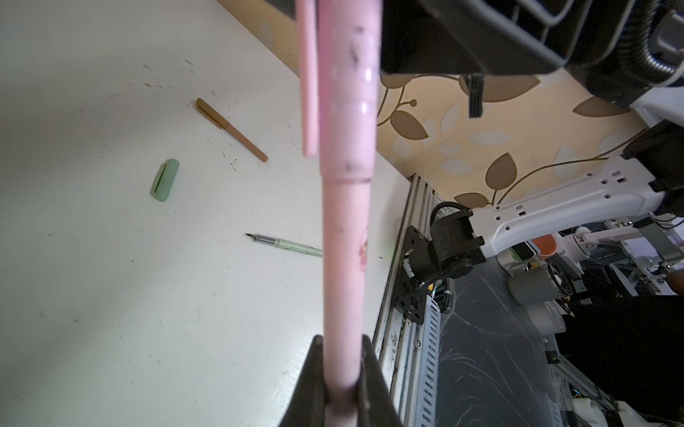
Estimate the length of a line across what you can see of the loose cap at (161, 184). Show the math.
Real size ≈ 5.6 cm
Edge pixels: (156, 199), (172, 159)
Apparent size = sqrt((172 - 156)^2 + (199 - 159)^2) = 43 px
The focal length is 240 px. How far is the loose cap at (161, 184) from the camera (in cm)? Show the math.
Distance = focal length * real size / apparent size = 240 * 5.6 / 43 = 31.3 cm
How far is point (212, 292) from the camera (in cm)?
27.6
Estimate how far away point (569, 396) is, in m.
0.580
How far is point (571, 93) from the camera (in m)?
0.494
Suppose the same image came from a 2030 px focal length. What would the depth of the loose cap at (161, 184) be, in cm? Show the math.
Distance = focal length * real size / apparent size = 2030 * 5.6 / 43 = 264.4 cm
